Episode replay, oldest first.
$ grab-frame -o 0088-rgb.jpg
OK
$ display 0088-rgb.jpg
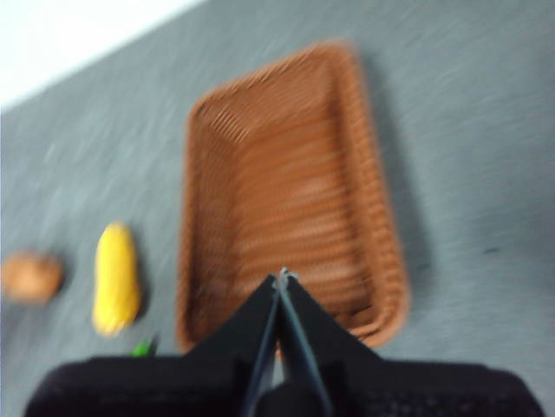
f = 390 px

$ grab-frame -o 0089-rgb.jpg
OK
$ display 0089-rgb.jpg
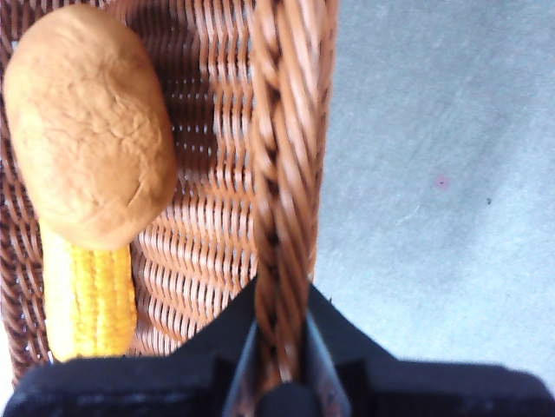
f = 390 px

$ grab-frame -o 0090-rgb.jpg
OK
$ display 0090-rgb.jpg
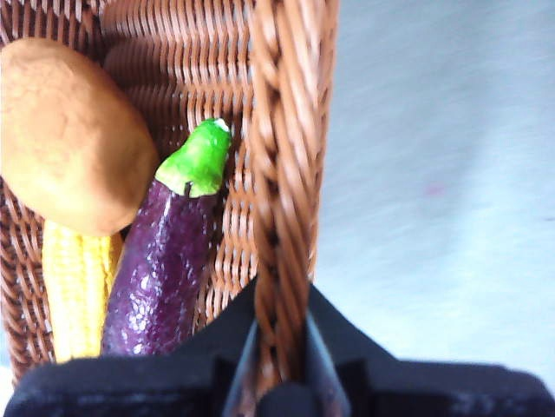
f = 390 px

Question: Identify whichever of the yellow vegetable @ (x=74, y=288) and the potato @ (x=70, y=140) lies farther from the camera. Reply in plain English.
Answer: The yellow vegetable.

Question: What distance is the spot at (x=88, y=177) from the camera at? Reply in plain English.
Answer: Maybe 17.3 centimeters.

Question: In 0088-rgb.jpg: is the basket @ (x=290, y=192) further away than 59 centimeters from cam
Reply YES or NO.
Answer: NO

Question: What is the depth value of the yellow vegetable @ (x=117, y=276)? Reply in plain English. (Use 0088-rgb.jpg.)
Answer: It's 43.4 centimeters away.

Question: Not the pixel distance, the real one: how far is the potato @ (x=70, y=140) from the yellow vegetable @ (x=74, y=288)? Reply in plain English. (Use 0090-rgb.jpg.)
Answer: Approximately 7.7 centimeters.

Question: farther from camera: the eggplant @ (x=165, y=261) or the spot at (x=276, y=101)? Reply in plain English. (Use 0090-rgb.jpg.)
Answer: the eggplant @ (x=165, y=261)

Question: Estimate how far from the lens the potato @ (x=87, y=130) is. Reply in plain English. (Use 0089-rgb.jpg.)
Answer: It's roughly 14.2 centimeters from the lens.

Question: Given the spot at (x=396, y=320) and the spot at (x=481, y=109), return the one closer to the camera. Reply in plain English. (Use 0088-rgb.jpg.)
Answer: The spot at (x=396, y=320) is the nearer one.

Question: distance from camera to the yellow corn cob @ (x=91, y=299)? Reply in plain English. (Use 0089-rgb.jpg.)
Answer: The depth is 19.7 centimeters.

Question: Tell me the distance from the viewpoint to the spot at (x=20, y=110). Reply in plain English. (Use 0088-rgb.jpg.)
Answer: It's about 78.4 centimeters away.

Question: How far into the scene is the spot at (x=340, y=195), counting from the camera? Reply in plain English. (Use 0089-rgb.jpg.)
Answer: The camera is 32.9 centimeters from the spot at (x=340, y=195).

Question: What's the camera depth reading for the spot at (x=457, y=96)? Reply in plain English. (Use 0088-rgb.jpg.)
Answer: About 37.9 centimeters from the camera.

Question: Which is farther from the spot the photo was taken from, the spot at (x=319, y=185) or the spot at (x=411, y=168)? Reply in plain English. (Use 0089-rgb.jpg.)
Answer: The spot at (x=411, y=168) is further.

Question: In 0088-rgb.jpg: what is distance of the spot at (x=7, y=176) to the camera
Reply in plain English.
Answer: 69.8 centimeters, roughly.

